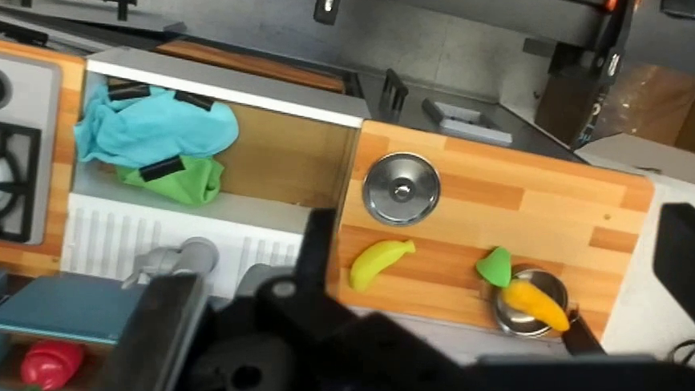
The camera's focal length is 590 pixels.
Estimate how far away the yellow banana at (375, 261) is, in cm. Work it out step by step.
Actual span ≈ 8.3 cm
Endpoints: (350, 281), (401, 241)
Span in the image = √((401 − 350)² + (281 − 241)²) = 65 px
Distance = focal length × actual span / span in the image = 590 × 8.3 / 65 = 75.3 cm
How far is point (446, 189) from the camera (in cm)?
76.0
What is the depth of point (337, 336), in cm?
9.2
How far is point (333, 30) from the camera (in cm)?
126.6
